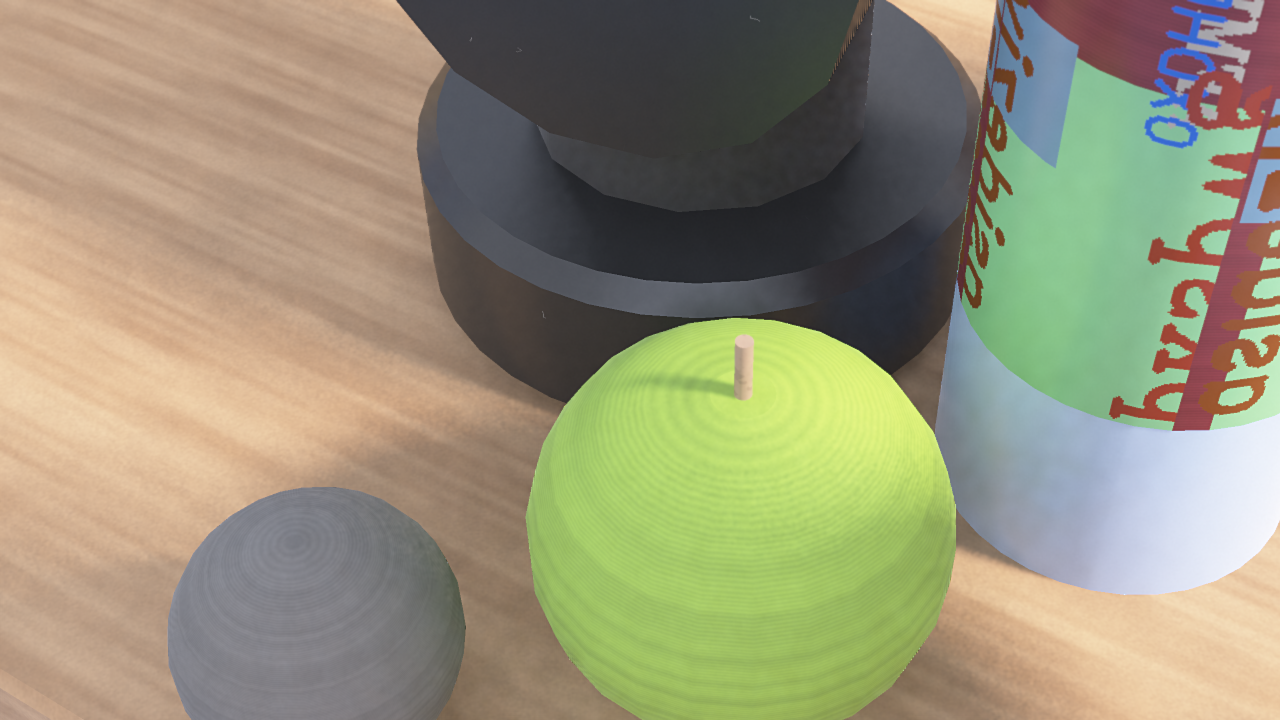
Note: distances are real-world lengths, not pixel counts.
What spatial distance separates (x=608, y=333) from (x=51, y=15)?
0.189 meters

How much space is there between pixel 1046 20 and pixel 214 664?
0.139 m

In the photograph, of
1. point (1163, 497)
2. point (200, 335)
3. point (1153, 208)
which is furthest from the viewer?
point (200, 335)

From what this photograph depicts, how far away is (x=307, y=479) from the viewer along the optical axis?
302 millimetres

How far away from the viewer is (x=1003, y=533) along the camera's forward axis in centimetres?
28.4

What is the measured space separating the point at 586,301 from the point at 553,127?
30 millimetres

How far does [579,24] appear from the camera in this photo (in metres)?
0.258

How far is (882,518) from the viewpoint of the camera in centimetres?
23.0

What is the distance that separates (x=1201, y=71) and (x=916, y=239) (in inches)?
3.48

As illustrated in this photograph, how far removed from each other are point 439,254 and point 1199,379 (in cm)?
13.9

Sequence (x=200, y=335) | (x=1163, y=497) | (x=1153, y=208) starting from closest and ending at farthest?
(x=1153, y=208)
(x=1163, y=497)
(x=200, y=335)

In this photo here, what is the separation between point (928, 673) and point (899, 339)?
6.3 centimetres

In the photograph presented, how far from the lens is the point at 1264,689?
0.877 feet

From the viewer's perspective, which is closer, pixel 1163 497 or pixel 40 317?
pixel 1163 497

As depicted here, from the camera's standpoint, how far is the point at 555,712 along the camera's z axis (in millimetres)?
268

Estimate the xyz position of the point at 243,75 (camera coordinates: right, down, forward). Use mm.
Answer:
(-88, -63, 385)

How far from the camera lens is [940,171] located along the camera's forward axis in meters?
0.301

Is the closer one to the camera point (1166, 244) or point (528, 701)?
point (1166, 244)

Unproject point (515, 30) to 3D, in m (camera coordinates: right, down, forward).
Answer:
(-0.019, -0.050, 0.264)

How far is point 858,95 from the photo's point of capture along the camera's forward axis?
299 millimetres

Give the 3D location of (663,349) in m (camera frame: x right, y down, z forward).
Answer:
(0.003, -0.001, 0.246)

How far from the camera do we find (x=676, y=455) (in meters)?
0.230
